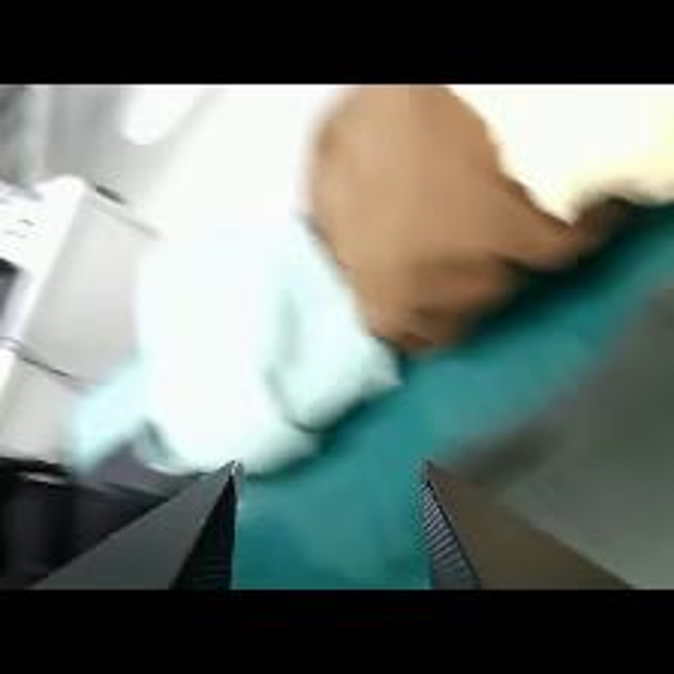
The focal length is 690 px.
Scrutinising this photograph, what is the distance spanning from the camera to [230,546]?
15.9 centimetres

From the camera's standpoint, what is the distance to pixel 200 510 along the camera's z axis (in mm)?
138

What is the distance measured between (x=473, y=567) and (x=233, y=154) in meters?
0.57

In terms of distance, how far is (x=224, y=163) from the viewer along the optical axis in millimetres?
639

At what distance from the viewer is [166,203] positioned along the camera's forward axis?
68.6 cm

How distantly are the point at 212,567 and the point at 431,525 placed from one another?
4.9 cm

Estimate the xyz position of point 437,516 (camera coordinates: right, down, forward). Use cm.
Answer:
(3.0, 3.0, 14.5)

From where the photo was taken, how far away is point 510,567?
0.362 feet

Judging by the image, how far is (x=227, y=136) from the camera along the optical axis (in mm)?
650

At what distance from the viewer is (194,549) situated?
0.13m

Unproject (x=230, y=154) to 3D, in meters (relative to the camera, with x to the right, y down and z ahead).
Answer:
(-0.058, -0.203, 0.638)

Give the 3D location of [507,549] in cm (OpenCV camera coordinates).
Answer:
(3.6, 2.9, 11.6)

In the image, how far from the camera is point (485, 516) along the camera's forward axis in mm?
131

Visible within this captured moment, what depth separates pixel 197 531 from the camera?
0.431ft
